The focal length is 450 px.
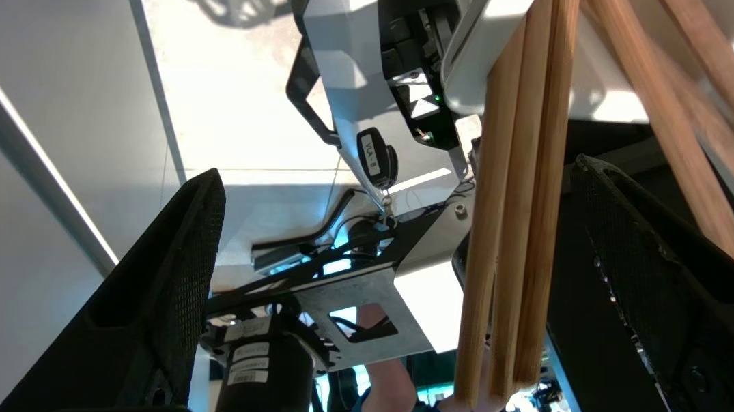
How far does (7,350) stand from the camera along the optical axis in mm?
291

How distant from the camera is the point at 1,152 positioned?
278 mm

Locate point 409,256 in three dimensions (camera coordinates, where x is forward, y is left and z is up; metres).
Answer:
(0.375, -0.035, -0.043)

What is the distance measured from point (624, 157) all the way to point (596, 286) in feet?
0.428

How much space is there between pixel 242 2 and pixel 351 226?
2.629 feet

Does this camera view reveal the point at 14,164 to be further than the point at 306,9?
No

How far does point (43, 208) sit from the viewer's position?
1.113ft

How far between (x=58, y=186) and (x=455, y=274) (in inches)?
13.39

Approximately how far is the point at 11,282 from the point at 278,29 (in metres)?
0.561

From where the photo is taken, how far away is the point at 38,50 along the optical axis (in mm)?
328

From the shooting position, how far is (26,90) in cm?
30.9

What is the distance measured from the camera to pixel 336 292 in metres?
0.403

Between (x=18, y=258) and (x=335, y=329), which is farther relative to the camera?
(x=335, y=329)

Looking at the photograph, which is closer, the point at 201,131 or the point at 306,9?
the point at 306,9

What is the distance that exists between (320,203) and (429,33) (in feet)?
2.386

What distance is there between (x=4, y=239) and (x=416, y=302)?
308 millimetres

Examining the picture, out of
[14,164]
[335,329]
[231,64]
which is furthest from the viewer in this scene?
[231,64]

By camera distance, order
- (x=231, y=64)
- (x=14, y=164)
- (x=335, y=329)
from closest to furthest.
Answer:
(x=14, y=164)
(x=335, y=329)
(x=231, y=64)

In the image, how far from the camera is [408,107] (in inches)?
25.87

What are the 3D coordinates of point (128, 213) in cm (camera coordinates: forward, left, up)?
(57.7, 31.3, -1.0)

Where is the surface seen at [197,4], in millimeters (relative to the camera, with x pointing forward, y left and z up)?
(672, 260, 309)

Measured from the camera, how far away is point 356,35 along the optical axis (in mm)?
489

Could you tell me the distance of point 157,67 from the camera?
0.759 m
